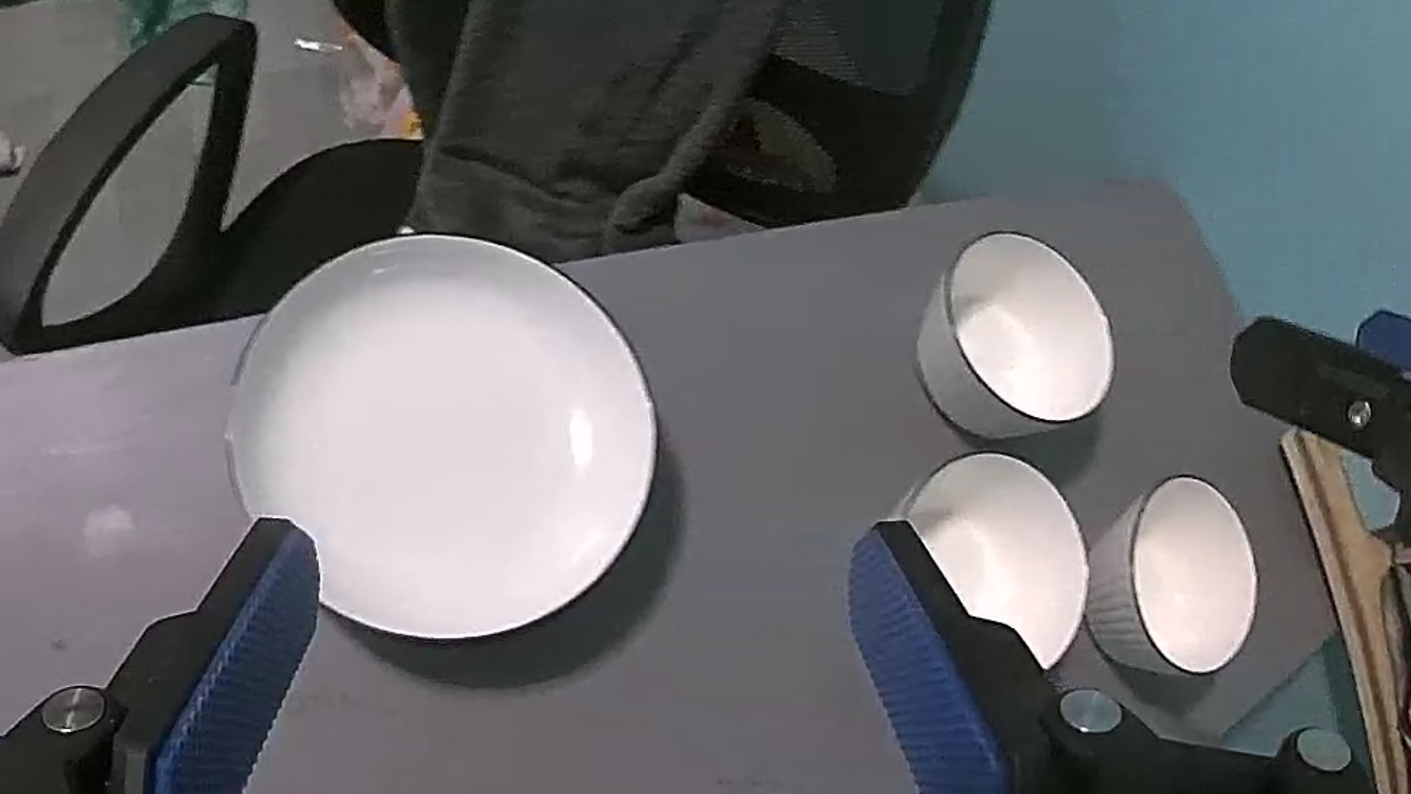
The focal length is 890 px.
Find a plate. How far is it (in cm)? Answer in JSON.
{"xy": [436, 402], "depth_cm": 36.7}
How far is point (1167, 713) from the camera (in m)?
0.370
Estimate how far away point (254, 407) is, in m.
0.330
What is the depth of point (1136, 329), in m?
0.486
